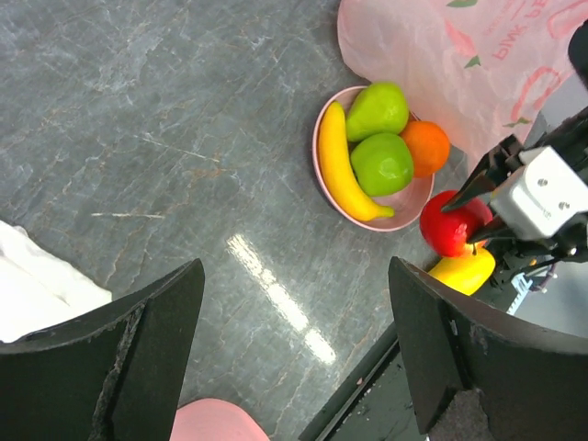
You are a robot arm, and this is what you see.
Query: Based on this wrist cam shot, is the pale-pink plastic bag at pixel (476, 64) left of where the TCP is now?
Result: no
Query: you're the gripper. is the white cloth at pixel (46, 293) less than 70cm from your fingertips?
Result: yes
Query: How much farther forward along the gripper's pointing direction is the pale-pink plastic bag than the fingertips?
Result: 33.6cm
